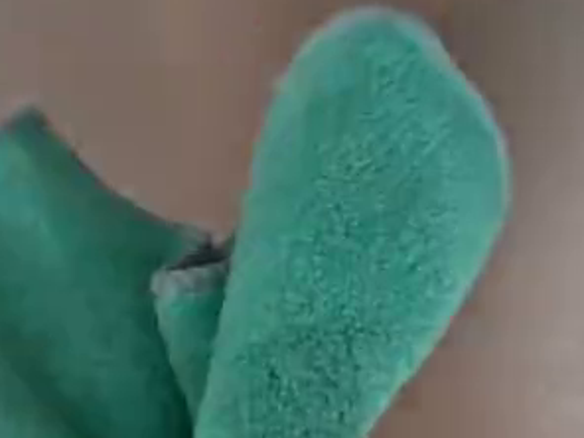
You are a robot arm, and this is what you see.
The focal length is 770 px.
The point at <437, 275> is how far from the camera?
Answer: 6.2 inches
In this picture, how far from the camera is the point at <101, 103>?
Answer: 11.0 inches
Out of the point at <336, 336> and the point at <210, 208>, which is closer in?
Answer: the point at <336, 336>
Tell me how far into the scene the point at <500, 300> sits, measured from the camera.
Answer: 12.4 inches
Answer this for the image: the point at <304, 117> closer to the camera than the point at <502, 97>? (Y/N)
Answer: Y
